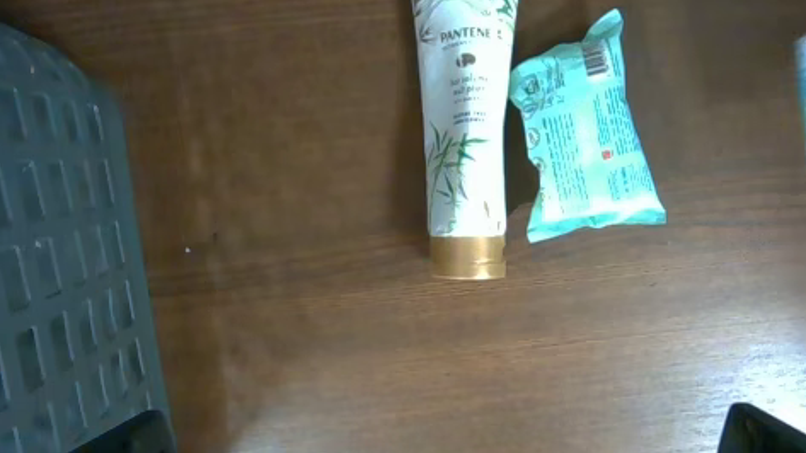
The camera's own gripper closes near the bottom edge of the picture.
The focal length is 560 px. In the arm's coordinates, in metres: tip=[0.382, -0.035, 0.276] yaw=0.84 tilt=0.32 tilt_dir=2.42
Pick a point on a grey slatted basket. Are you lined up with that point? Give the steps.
Grey slatted basket: at (31, 346)
Going straight down, the gripper lands at: (451, 245)
Offset right in the picture: about -0.185 m
Offset up in the picture: about -0.034 m
Picture right, in the arm's axes = (cos(yaw), sin(yaw)) = (cos(0.84), sin(0.84)) = (0.667, 0.745)
Picture up, in the arm's axes = (-sin(yaw), cos(yaw)) = (-0.745, 0.667)
Move = offset right * picture right + offset up * picture up = -0.185 * (0.667, 0.745) + (-0.034) * (-0.745, 0.667) = (-0.098, -0.161) m
New position = tip + move = (0.382, -0.035) + (-0.098, -0.161) = (0.284, -0.196) m
Length of the move = sqrt((-0.098)^2 + (-0.161)^2) = 0.188 m
Lined up (within 0.02 m)? 0.188 >= 0.02, so no
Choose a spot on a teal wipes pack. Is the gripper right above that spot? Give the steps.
Teal wipes pack: at (598, 193)
Going straight down, the gripper lands at: (451, 245)
Offset right in the picture: about 0.090 m
Offset up in the picture: about 0.032 m
Picture right, in the arm's axes = (cos(yaw), sin(yaw)) = (cos(0.84), sin(0.84)) = (0.667, 0.745)
Picture up, in the arm's axes = (-sin(yaw), cos(yaw)) = (-0.745, 0.667)
Move = offset right * picture right + offset up * picture up = 0.090 * (0.667, 0.745) + 0.032 * (-0.745, 0.667) = (0.036, 0.088) m
New position = tip + move = (0.382, -0.035) + (0.036, 0.088) = (0.418, 0.053) m
Length of the move = sqrt(0.036^2 + 0.088^2) = 0.095 m
Lined up (within 0.02 m)? 0.095 >= 0.02, so no
